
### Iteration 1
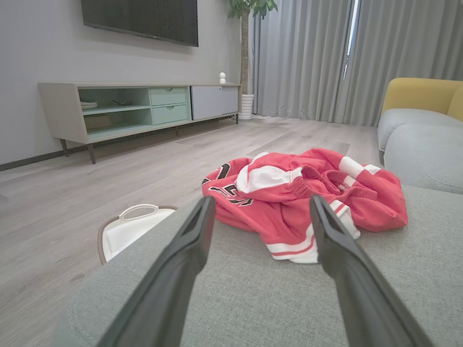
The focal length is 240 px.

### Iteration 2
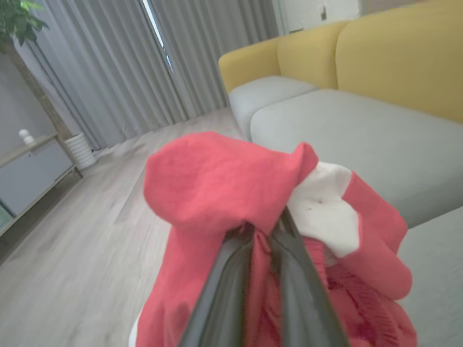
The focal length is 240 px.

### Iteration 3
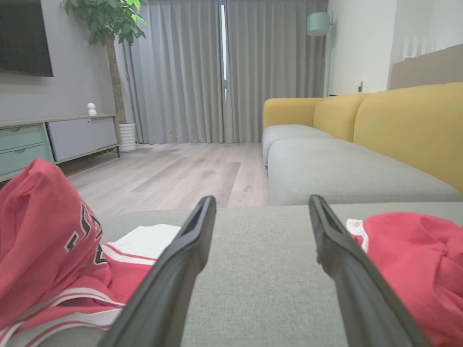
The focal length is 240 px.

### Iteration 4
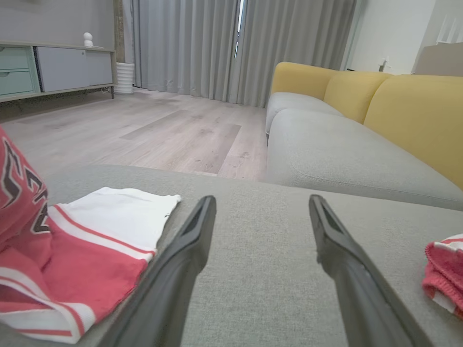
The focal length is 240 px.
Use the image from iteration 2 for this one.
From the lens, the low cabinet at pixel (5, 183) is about 174 cm away.
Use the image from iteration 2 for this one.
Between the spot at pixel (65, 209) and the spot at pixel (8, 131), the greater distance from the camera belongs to the spot at pixel (8, 131).
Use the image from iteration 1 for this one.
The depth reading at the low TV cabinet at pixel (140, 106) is 196 cm.
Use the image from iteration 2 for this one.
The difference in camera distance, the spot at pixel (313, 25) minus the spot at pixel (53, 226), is 33 cm.
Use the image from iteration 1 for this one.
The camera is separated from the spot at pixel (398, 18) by 274 cm.
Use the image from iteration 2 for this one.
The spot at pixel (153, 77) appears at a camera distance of 324 cm.
